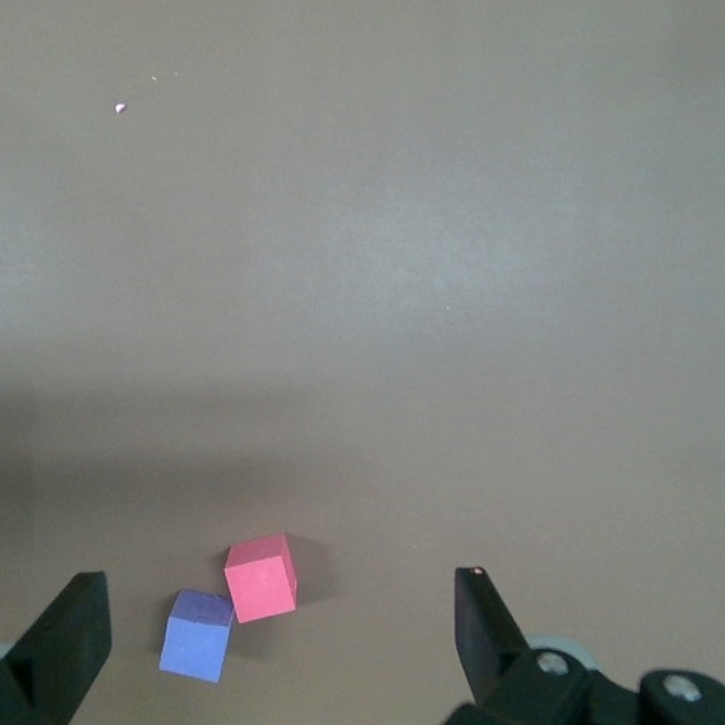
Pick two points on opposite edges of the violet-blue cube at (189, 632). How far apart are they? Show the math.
Physical size ≈ 6.1 cm
Edges: (168, 628), (227, 641)
Apparent size = √((227 − 168)² + (641 − 628)²) = 60 px
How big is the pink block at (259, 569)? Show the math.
Physical size ≈ 7.9 cm
Edges: (251, 539), (271, 614)
Apparent size = √((271 − 251)² + (614 − 539)²) = 78 px
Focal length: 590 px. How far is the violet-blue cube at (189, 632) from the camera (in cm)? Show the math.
Distance = focal length × physical size ÷ apparent size = 590 × 6.1 ÷ 60 = 60.0 cm
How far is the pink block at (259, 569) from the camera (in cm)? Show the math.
Distance = focal length × physical size ÷ apparent size = 590 × 7.9 ÷ 78 = 59.8 cm
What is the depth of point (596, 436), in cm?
62.3
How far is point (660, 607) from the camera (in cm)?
63.8
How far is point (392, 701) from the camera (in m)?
0.653
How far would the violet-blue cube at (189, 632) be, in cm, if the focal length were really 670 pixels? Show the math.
Distance = focal length × physical size ÷ apparent size = 670 × 6.1 ÷ 60 = 68.1 cm
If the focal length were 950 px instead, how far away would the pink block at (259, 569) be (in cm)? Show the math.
Distance = focal length × physical size ÷ apparent size = 950 × 7.9 ÷ 78 = 96.2 cm
